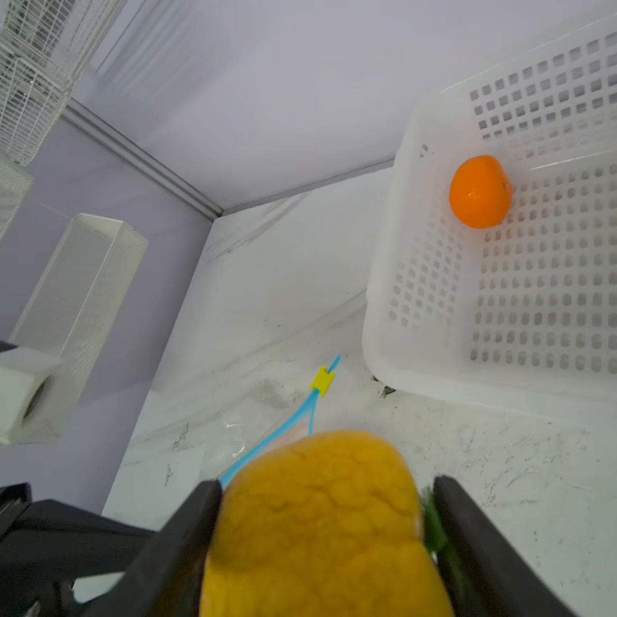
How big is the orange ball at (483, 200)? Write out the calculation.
True span ≈ 6.0 cm
Edges: (463, 163), (496, 224)
Apparent span = sqrt((496 - 463)^2 + (224 - 163)^2) = 69 px
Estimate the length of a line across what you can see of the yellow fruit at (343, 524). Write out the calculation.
True span ≈ 4.4 cm
Edges: (216, 524), (422, 524)
Apparent span = 422 - 216 = 206 px
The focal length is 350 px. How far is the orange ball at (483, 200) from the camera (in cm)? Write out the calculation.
Distance from the camera = focal length * true span / apparent span = 350 * 6.0 / 69 = 30.4 cm
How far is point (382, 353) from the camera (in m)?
0.253
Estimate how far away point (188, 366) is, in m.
0.625
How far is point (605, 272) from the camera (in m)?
0.267
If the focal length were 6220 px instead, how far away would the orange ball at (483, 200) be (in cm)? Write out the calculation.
Distance from the camera = focal length * true span / apparent span = 6220 * 6.0 / 69 = 540.9 cm
